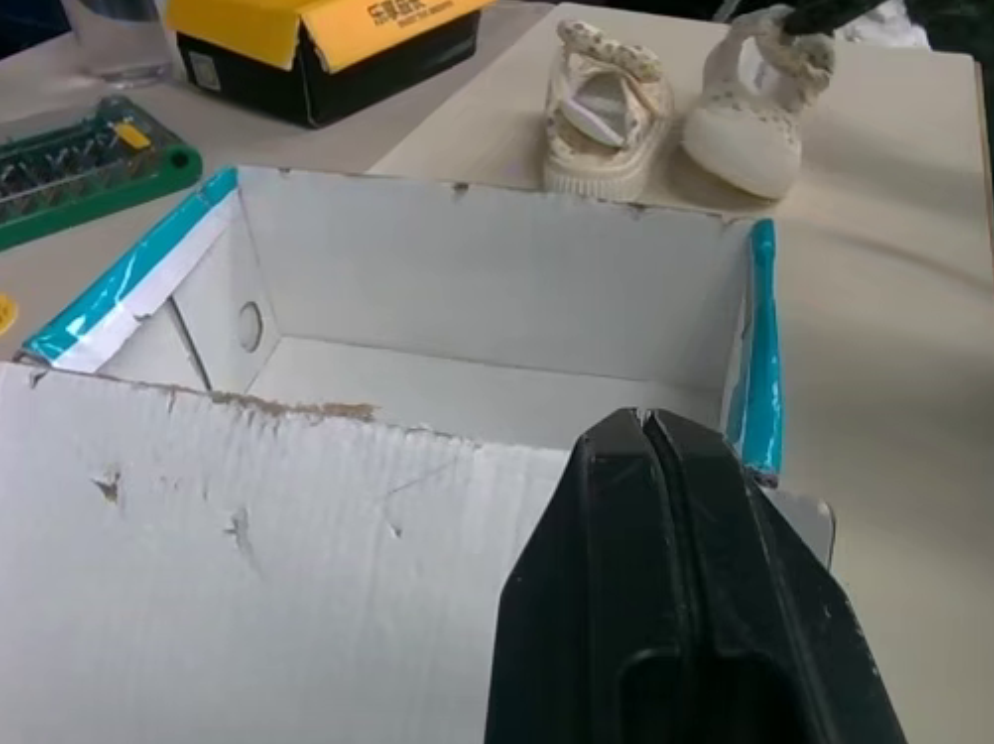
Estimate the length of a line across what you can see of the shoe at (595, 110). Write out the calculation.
Physical size ≈ 7.9 cm
Endpoints: (545, 102), (669, 123)
Size in pixels = sqrt((669 - 545)^2 + (123 - 102)^2) = 126 px
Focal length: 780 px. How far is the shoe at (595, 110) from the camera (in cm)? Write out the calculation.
Depth = focal length * physical size / size in pixels = 780 * 7.9 / 126 = 48.9 cm
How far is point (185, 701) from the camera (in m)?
0.194
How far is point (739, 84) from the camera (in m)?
0.464
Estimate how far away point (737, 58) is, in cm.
46.7
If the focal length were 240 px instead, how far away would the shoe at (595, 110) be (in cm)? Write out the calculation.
Depth = focal length * physical size / size in pixels = 240 * 7.9 / 126 = 15.0 cm
